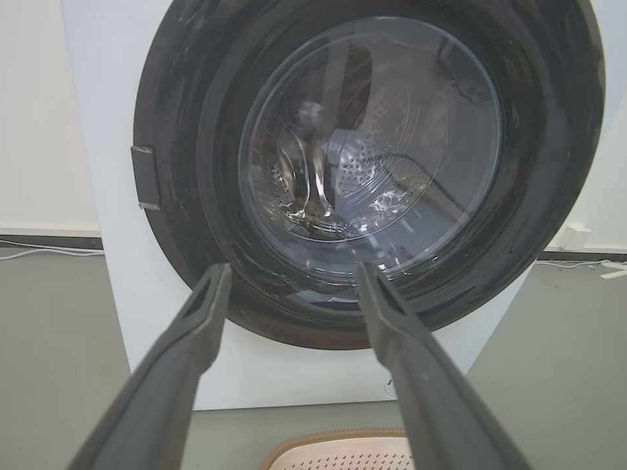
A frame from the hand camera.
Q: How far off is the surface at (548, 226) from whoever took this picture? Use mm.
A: Approximately 379mm.
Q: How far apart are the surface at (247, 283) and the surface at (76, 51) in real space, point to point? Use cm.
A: Approximately 27cm.
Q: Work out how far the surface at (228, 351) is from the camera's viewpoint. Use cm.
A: Approximately 44cm.
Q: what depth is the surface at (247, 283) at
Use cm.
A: Approximately 36cm.
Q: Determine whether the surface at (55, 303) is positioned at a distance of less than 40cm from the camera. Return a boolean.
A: False
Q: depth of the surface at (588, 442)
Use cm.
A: Approximately 61cm.
